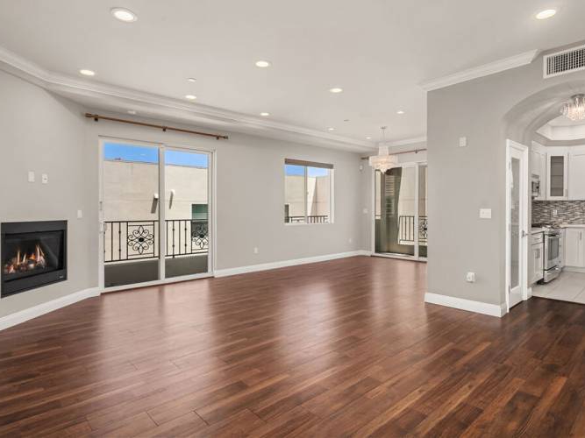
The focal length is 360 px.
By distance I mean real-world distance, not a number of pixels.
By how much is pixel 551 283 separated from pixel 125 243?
7.68 meters

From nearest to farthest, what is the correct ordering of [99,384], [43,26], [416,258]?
[99,384] < [43,26] < [416,258]

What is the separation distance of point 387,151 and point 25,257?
5.81 meters

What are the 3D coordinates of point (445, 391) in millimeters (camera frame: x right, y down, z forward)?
(1040, 1171, 2378)

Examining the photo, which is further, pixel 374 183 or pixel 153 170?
pixel 374 183

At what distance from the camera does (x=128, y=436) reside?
2.01 meters

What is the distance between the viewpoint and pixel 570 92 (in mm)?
3667

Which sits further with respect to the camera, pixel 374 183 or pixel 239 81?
pixel 374 183

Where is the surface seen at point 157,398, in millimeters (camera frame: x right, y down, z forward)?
(-880, 1177, 2421)

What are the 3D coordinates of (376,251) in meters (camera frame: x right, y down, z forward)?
(2.24, 0.87, 9.39)

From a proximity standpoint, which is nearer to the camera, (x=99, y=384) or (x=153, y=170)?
(x=99, y=384)

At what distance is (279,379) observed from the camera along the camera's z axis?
2611mm

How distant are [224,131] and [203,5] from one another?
3917 mm

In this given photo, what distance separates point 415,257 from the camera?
8424 mm

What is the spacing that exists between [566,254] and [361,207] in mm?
4637

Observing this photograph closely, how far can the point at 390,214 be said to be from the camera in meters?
9.13

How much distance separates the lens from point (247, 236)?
7.17 m

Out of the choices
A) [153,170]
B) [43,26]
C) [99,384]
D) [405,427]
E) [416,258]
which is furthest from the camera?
[416,258]

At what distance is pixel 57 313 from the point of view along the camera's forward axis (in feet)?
15.0

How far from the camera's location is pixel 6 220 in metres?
4.12

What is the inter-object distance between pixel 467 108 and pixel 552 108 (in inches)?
44.5

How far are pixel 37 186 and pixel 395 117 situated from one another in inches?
213

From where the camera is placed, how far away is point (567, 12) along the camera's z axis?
2794 millimetres
